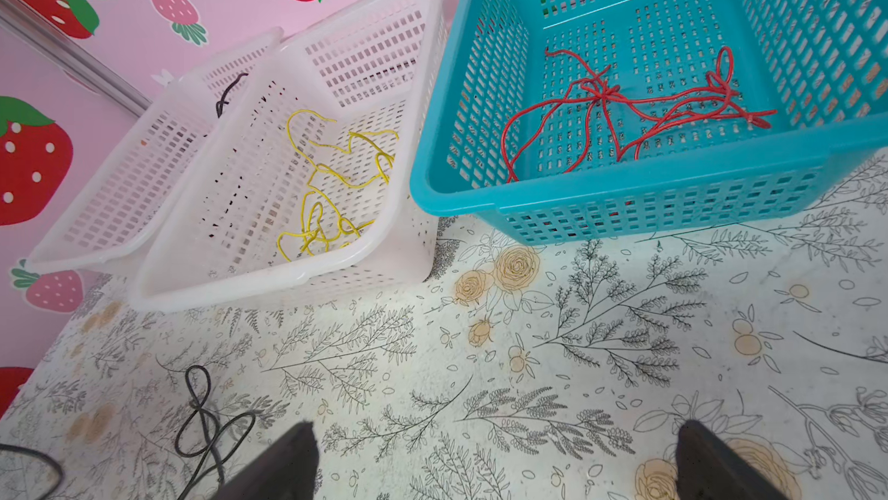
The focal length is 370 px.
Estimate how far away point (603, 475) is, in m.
0.203
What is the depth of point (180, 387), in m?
0.379
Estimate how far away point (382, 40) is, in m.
0.449
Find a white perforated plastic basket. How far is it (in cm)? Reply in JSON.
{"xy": [101, 237], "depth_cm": 49.0}
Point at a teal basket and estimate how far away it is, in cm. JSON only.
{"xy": [879, 62], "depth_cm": 17.6}
